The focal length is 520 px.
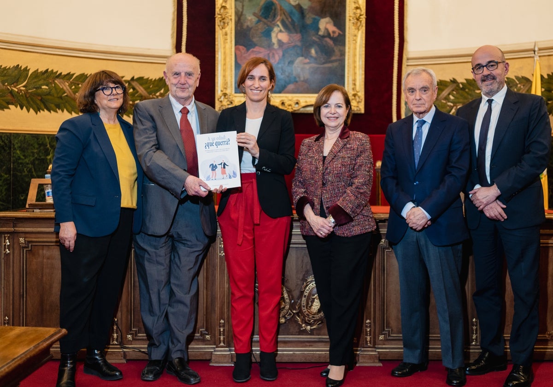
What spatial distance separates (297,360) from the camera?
3.17m

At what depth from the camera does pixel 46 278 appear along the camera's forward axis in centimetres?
315

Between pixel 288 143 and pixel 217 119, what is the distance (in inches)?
17.8

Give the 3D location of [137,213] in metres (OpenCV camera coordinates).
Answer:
(-0.78, 0.11, 2.88)

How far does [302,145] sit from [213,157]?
53 cm

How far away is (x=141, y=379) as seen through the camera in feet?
9.39

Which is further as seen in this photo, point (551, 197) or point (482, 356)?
point (551, 197)

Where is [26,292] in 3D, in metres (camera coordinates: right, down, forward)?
(-1.52, 0.60, 3.13)

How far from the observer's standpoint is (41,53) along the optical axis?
523cm

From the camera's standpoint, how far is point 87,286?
2.78 metres

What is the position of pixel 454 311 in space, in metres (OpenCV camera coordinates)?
(0.95, 0.63, 2.77)

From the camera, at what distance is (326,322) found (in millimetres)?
2857

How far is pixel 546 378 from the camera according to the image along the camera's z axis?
9.57 feet

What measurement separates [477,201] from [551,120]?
2789 millimetres

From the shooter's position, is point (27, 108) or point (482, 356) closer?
point (482, 356)

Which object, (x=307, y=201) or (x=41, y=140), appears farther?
(x=41, y=140)

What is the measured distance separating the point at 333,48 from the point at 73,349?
4.25m

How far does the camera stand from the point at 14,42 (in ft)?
16.6

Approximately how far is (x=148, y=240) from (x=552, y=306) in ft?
8.10

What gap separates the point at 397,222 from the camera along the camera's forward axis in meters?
2.85

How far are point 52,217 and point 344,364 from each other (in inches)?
75.2
